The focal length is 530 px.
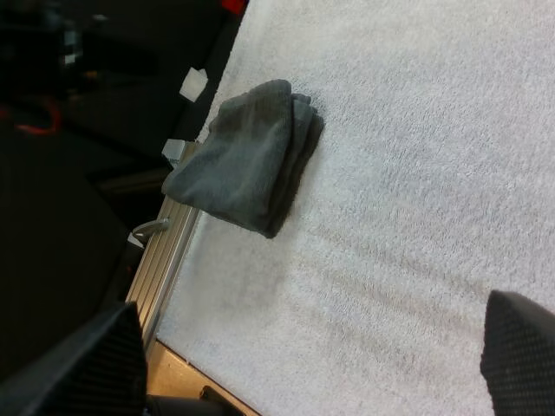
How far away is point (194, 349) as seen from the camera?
1.991 ft

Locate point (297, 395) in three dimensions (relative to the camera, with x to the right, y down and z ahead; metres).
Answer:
(0.012, 0.163, 0.481)

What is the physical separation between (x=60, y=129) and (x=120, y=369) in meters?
1.164

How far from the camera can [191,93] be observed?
4.158 ft

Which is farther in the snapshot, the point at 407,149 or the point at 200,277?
the point at 200,277

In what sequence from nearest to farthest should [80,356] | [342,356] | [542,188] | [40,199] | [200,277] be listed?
[80,356], [542,188], [342,356], [200,277], [40,199]

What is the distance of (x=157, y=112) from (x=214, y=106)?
57.4 centimetres

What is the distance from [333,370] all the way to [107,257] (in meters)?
0.931

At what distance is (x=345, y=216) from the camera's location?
504mm

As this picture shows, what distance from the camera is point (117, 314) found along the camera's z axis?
97 millimetres

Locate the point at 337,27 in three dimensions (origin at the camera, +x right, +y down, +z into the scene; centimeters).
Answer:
(6.1, -21.4, 60.1)

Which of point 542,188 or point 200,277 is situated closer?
point 542,188

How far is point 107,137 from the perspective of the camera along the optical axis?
1.228 metres

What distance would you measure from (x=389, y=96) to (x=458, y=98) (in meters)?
0.075

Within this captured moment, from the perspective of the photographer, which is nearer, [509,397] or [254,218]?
[509,397]

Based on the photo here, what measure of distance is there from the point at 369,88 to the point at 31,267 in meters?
0.929

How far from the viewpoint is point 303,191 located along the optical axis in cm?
55.7

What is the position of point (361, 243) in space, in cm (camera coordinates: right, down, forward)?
(7.0, 2.5, 48.0)

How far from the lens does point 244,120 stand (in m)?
0.602

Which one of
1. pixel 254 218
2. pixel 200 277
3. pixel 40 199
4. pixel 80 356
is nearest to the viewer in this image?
pixel 80 356

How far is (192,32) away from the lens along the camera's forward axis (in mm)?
1233

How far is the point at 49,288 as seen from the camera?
1199 millimetres

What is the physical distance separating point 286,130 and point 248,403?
275 mm
